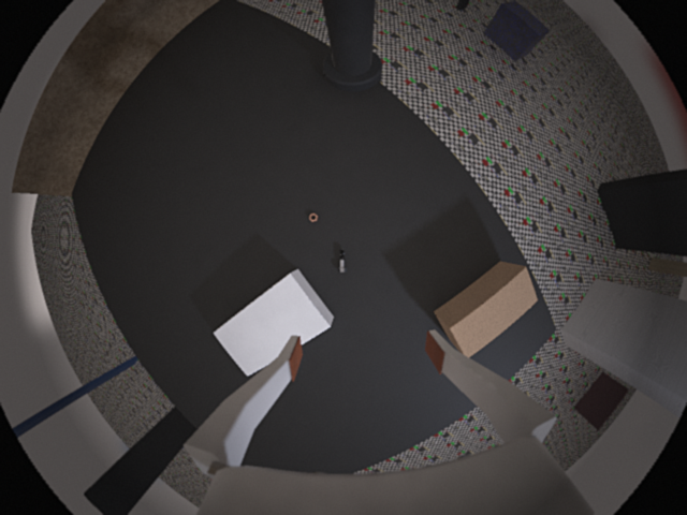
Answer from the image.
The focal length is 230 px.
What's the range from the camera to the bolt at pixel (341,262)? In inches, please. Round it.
12 inches
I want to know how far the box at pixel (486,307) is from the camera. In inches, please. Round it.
9 inches
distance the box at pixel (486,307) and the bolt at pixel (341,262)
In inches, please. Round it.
8 inches
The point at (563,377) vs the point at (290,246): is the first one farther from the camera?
yes
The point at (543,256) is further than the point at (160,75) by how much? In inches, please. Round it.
26 inches
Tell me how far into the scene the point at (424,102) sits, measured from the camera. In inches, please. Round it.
37 inches
